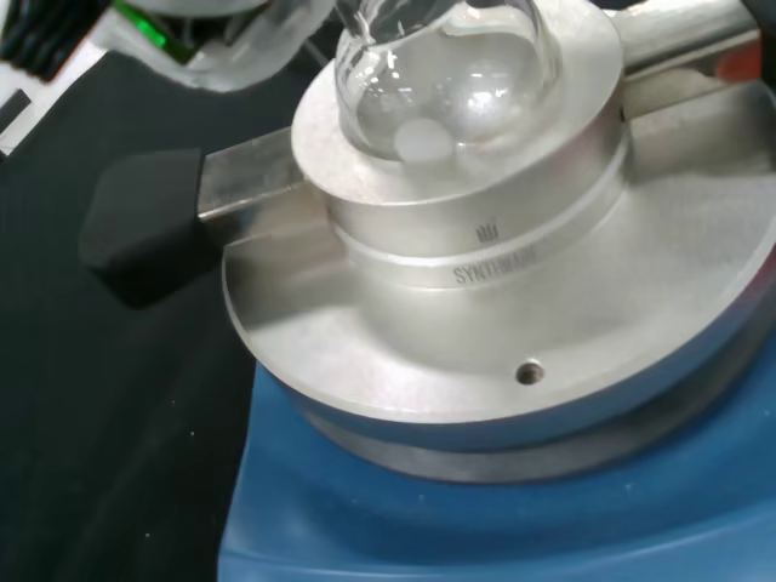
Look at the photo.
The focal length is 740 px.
The black-tipped handle — how wide is it in reality? Answer in a sentence.
The true width of the black-tipped handle is 1 inch.

